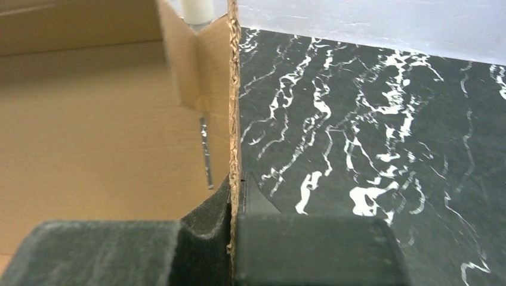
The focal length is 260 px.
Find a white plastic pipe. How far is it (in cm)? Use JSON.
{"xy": [203, 17], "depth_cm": 27.0}
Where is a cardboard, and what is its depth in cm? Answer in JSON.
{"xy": [114, 80], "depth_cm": 18.6}
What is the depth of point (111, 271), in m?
0.029
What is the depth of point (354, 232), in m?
0.032
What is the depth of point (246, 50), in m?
0.454
